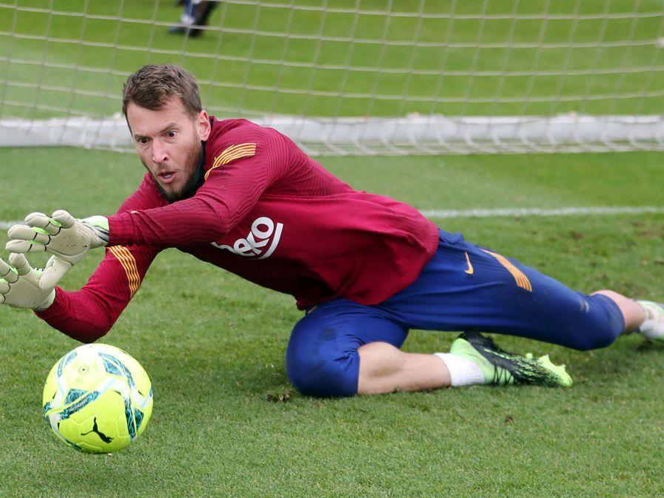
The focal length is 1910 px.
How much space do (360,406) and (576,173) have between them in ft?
26.8

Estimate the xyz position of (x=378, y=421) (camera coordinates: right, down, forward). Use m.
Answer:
(0.16, 0.61, 6.73)

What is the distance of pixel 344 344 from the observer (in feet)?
23.6

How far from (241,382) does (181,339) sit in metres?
0.84

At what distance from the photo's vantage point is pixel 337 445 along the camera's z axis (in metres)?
6.25

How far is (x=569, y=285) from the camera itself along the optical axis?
10.2m

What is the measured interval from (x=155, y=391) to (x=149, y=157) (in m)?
1.14

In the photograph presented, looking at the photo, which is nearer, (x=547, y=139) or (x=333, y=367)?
(x=333, y=367)

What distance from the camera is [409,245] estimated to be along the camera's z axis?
747 cm

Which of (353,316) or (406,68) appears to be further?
(406,68)

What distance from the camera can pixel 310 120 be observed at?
1476 centimetres

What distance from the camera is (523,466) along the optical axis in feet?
20.3

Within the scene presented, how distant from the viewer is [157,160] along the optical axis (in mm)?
6237

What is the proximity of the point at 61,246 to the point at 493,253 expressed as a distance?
292 centimetres

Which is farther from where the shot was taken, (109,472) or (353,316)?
(353,316)

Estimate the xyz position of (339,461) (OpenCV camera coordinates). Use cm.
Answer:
(2, 67, 602)

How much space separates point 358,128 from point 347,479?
370 inches

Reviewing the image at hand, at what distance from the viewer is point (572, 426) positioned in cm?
690

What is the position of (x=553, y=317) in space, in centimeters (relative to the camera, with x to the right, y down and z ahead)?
(91, 28, 789)

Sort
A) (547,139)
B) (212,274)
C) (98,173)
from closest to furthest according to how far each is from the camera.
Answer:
(212,274) < (98,173) < (547,139)

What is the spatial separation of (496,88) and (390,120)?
14.1ft

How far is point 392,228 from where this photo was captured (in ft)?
23.9

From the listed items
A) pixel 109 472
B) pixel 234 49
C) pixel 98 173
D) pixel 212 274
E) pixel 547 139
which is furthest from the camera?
pixel 234 49
